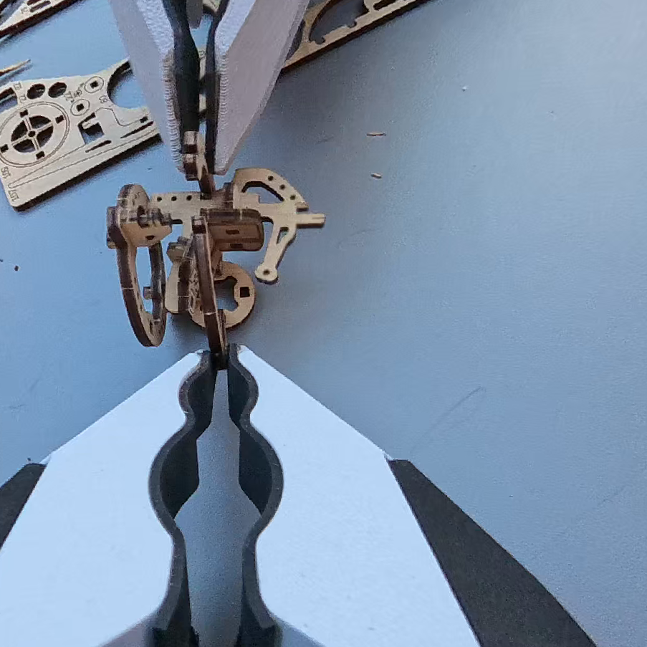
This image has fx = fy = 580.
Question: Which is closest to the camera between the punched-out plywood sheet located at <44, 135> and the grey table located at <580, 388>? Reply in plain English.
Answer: Depth-wise, of the punched-out plywood sheet located at <44, 135> and the grey table located at <580, 388>, the nearer is the grey table.

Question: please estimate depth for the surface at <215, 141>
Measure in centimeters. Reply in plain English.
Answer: Measured from the camera, the surface at <215, 141> is 14.1 centimeters away.

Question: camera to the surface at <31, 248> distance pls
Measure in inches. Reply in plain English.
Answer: Along the camera's viewing axis, the surface at <31, 248> is 7.6 inches out.

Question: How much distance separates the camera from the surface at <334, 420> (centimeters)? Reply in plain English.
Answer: In this image, the depth of the surface at <334, 420> is roughly 10.6 centimeters.

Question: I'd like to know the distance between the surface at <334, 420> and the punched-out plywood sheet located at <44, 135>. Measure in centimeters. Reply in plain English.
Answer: Taking depth into account, the surface at <334, 420> and the punched-out plywood sheet located at <44, 135> are 17.8 centimeters apart.

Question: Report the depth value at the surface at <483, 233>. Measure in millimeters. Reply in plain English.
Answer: The distance between the lens and the surface at <483, 233> is 181 millimeters.

